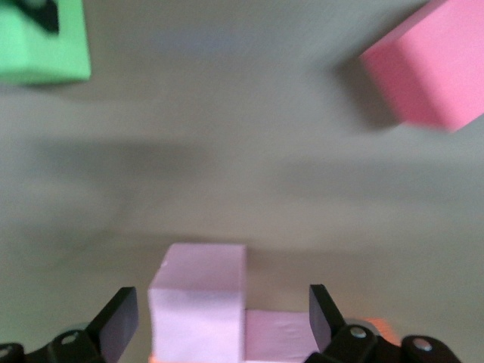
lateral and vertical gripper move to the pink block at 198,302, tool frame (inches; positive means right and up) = (-0.7, -0.8)
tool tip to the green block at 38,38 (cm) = 17.5
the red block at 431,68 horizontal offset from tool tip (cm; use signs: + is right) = 10.8
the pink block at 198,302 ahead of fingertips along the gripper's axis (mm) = 24
